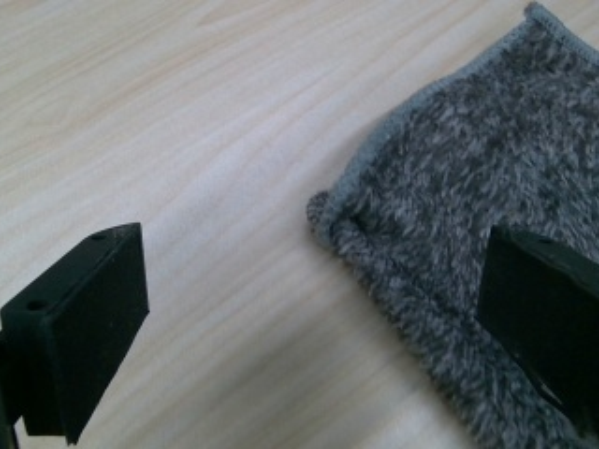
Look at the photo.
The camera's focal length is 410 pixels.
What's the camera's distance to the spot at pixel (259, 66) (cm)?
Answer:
17.5 centimetres
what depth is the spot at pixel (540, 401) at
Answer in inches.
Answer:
5.1 inches
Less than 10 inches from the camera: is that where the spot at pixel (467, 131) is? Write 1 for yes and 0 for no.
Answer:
1
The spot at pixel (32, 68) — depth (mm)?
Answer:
168 millimetres
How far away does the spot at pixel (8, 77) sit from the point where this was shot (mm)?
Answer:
166 millimetres
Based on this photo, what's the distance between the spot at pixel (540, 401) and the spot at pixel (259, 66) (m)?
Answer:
0.161 metres
